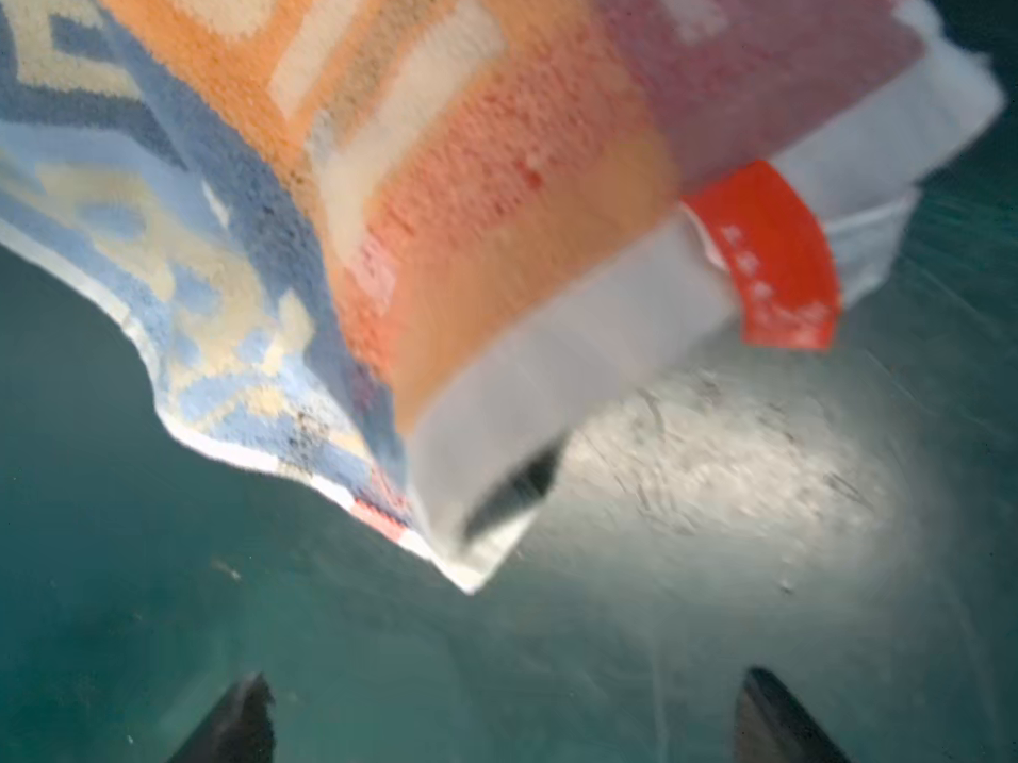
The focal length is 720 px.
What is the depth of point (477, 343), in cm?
9.7
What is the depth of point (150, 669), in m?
0.28
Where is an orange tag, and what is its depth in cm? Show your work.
Location: (762, 230)
Edges: (735, 173), (810, 348)
Size in the image = √((810 − 735)² + (348 − 173)²) = 190 px
Physical size ≈ 2.4 cm
Distance = focal length × physical size ÷ size in the image = 720 × 2.4 ÷ 190 = 9.1 cm
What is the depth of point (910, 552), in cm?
15.7
